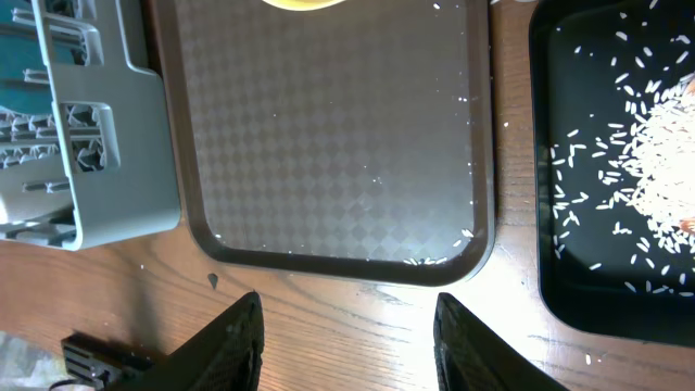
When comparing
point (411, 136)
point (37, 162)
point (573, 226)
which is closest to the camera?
point (573, 226)

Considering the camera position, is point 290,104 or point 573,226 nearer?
point 573,226

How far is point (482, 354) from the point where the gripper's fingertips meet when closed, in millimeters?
40

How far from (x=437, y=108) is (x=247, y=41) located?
179 mm

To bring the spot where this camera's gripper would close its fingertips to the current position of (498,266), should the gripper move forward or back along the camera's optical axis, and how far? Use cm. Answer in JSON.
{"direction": "forward", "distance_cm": 14.8}

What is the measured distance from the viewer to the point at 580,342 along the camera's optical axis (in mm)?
227

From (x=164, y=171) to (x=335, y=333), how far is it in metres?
0.246

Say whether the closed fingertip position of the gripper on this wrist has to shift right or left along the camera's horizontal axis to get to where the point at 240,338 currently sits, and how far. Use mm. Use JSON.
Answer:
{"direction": "left", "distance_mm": 25}

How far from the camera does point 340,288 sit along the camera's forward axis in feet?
1.026

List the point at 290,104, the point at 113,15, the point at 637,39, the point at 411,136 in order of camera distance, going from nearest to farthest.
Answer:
the point at 637,39
the point at 411,136
the point at 290,104
the point at 113,15

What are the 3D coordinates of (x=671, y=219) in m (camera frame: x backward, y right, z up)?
(-0.195, 0.183, -0.014)

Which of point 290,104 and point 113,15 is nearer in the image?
point 290,104

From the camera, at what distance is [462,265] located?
252 millimetres

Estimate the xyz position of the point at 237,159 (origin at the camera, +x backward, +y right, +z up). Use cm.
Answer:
(-33.8, -10.3, 3.4)

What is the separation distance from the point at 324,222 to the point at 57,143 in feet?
1.322

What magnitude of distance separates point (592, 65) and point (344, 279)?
0.741 feet

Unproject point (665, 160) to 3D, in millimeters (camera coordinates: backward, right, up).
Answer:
(-191, 176, 19)

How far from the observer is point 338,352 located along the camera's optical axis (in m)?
0.326

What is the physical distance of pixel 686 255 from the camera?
195mm

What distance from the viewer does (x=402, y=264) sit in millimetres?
278

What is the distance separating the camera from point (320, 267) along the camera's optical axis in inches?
12.27

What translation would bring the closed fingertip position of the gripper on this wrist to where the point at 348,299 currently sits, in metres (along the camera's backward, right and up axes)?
(-0.216, 0.004, -0.058)

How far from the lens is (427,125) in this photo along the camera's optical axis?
0.816ft

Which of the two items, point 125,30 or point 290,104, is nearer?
point 290,104

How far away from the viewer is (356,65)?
265mm

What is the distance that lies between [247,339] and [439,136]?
0.197m

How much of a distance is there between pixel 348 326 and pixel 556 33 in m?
0.269
